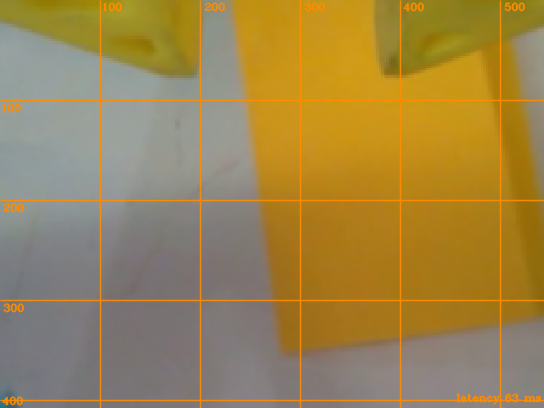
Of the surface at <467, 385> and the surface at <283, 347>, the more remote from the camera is the surface at <283, 347>.
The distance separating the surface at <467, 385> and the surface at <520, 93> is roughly eight centimetres.
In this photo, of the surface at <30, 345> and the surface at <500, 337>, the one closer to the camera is the surface at <500, 337>.
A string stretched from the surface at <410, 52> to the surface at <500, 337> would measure ten centimetres.
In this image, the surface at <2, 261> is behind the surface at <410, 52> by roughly twenty-nine centimetres.
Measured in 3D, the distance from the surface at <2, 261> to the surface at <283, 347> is twenty-three centimetres.
